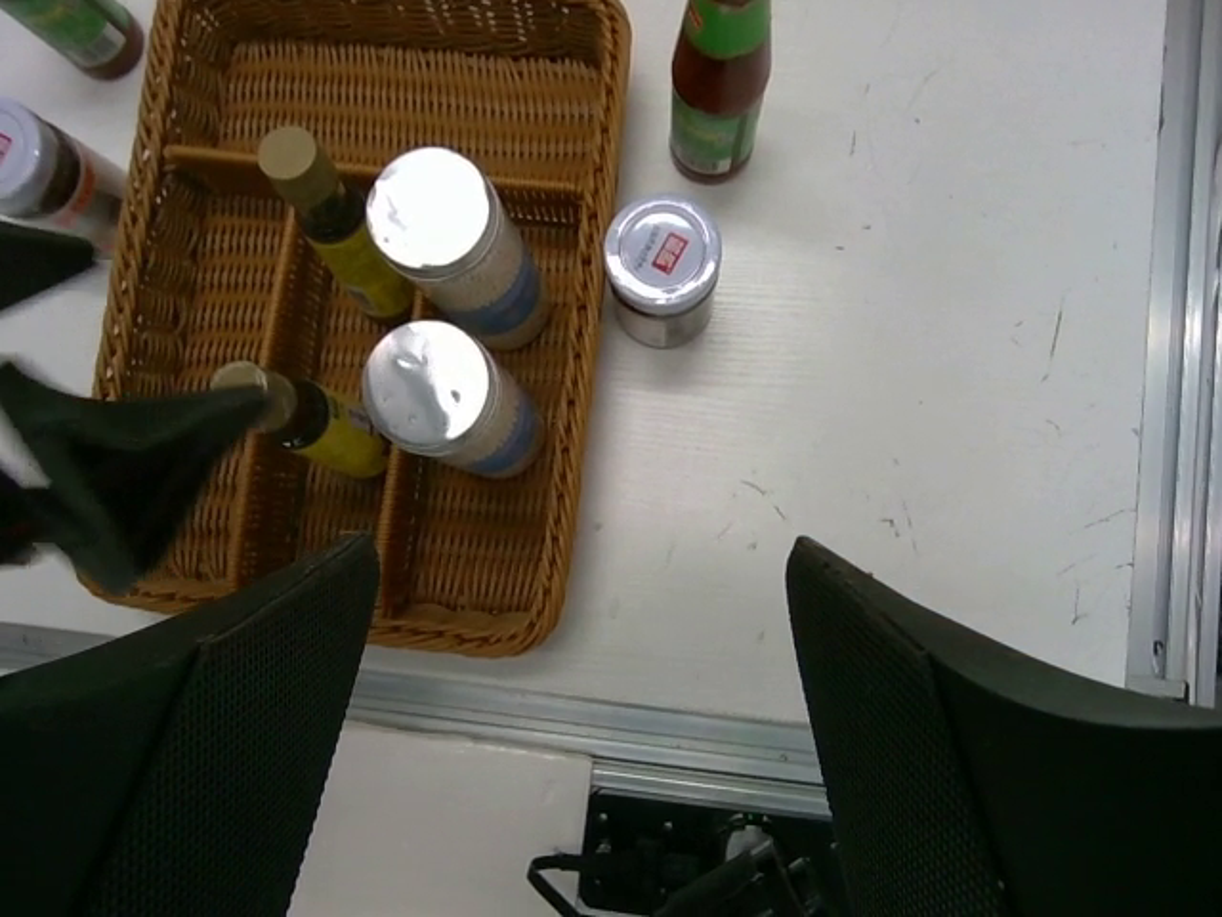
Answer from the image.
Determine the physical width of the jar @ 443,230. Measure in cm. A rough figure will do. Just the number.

5

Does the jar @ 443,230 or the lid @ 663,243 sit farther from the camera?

lid

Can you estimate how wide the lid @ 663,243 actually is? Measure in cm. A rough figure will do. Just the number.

6

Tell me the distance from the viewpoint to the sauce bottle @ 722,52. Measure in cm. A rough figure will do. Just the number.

36

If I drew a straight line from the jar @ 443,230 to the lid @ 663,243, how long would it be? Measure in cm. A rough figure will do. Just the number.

12

